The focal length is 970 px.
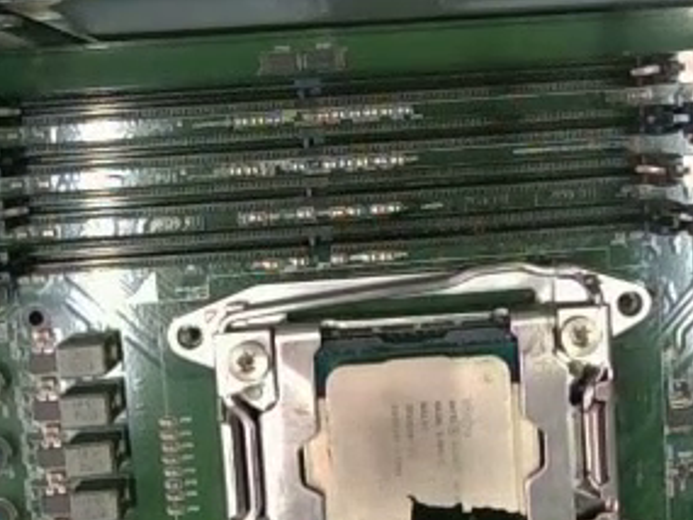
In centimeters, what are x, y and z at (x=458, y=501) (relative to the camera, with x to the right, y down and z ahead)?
(2.4, 5.1, 20.7)

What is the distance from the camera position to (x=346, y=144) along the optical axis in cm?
20.3

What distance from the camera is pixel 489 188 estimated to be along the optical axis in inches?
8.04

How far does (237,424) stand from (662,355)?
9.4 centimetres

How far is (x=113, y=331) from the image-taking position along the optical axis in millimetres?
210

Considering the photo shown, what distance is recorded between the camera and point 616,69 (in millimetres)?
199

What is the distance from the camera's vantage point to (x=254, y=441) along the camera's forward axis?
0.686 ft

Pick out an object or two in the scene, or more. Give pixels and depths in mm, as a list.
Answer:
- socket (244,436): 209 mm
- cpu (412,436): 205 mm

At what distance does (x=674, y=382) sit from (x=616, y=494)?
2.8 cm

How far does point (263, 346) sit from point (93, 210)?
46 millimetres

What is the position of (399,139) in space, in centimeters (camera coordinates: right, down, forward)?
(1.1, -2.6, 20.3)

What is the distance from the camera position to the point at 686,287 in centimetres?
20.9

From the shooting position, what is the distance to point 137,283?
209 millimetres

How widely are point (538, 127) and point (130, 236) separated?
8.9cm

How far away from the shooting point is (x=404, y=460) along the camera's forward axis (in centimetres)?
20.6
